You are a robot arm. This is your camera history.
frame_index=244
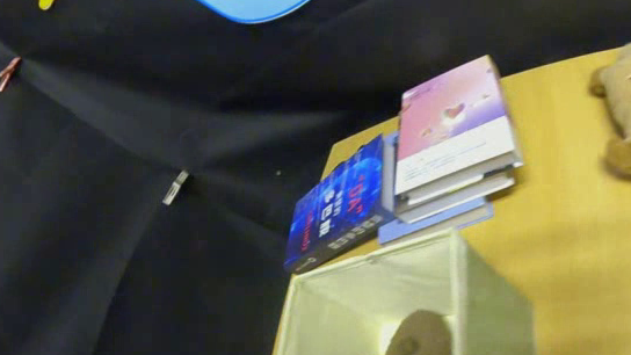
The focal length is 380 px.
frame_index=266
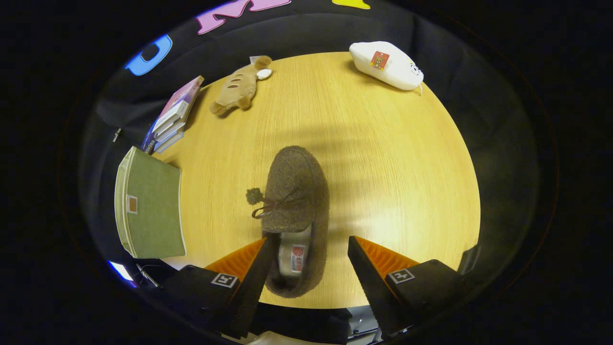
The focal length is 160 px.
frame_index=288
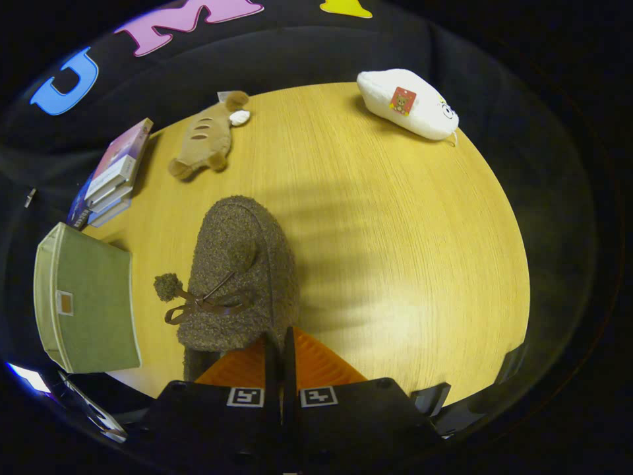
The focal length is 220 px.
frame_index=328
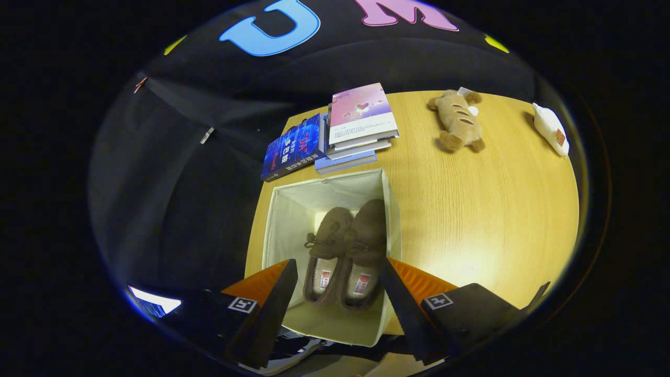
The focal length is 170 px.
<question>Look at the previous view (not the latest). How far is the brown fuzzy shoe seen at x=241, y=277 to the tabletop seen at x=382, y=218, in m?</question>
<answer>0.219 meters or so.</answer>
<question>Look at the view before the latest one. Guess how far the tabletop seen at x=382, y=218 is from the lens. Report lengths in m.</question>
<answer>Maybe 0.284 meters.</answer>
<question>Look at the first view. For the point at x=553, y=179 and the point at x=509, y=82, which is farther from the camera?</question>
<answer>The point at x=509, y=82 is more distant.</answer>
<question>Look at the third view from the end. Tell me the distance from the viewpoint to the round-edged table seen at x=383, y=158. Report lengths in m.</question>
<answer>Depth: 0.245 meters.</answer>
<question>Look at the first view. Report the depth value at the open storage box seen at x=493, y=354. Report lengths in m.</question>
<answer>Approximately 0.216 meters.</answer>
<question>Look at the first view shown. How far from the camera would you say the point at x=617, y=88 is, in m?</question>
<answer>Roughly 0.349 meters from the viewpoint.</answer>
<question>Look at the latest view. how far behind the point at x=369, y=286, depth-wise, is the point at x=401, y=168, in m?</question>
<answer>That's about 0.144 meters.</answer>
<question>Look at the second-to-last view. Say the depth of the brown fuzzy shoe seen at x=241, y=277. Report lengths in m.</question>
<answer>Roughly 0.122 meters.</answer>
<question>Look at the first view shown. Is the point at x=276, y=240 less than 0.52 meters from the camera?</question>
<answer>no</answer>
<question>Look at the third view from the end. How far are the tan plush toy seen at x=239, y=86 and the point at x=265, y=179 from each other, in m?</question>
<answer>Around 0.284 meters, point to point.</answer>
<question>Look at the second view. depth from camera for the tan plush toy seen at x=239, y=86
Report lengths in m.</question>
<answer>Its depth is about 0.296 meters.</answer>
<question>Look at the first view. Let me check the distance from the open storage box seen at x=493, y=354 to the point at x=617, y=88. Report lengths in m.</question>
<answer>Around 0.392 meters, point to point.</answer>
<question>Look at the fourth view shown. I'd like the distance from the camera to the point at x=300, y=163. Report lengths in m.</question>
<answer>0.481 meters, roughly.</answer>
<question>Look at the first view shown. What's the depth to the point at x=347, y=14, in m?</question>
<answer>Its depth is about 0.666 meters.</answer>
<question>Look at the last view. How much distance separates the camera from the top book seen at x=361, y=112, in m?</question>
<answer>The top book seen at x=361, y=112 sits about 0.382 meters away.</answer>
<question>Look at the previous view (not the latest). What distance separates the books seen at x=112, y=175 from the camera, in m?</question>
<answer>Roughly 0.278 meters from the viewpoint.</answer>
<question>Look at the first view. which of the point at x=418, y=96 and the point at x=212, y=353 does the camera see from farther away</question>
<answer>That's the point at x=212, y=353.</answer>
